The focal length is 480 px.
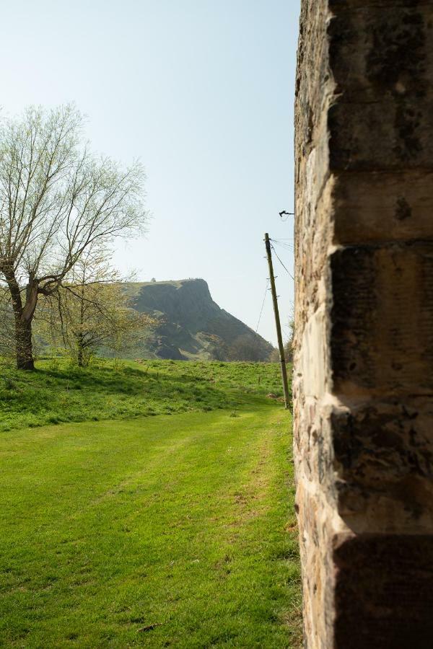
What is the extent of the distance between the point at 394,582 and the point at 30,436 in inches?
501

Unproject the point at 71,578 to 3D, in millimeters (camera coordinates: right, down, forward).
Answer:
(-1563, 2735, 5156)

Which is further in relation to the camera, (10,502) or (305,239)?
(10,502)

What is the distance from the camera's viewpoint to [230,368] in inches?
1158

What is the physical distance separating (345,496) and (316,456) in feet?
1.14

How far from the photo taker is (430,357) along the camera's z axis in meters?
1.37

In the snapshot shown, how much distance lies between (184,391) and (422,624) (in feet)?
66.4

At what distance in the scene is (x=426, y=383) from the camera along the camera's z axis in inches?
53.9

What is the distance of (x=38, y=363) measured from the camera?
2573 cm

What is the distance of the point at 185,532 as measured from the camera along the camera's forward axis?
242 inches

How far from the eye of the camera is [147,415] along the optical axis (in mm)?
16734

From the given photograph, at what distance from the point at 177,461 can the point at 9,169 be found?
16.5 m

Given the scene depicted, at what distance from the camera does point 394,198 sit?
145 centimetres

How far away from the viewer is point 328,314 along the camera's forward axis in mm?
1434

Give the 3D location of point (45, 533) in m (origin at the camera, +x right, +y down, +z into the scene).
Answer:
(-2.28, 2.79, 6.41)

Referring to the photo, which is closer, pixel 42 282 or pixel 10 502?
pixel 10 502

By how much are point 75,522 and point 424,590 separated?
644cm

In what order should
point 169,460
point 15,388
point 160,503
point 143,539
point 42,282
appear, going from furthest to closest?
point 42,282, point 15,388, point 169,460, point 160,503, point 143,539

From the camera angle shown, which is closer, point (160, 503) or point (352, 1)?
point (352, 1)

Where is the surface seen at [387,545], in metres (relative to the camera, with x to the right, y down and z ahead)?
(0.47, 0.61, 1.31)

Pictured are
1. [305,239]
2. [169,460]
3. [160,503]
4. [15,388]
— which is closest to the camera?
[305,239]

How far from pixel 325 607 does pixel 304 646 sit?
144cm

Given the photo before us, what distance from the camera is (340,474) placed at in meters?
1.38
